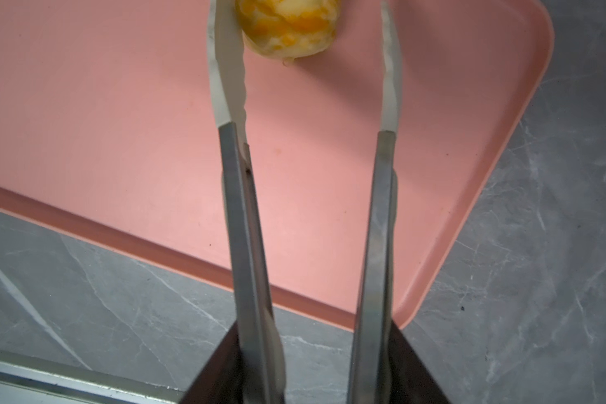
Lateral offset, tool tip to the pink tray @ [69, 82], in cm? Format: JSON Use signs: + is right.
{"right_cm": -16}
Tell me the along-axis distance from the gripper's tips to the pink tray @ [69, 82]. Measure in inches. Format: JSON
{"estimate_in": 5}
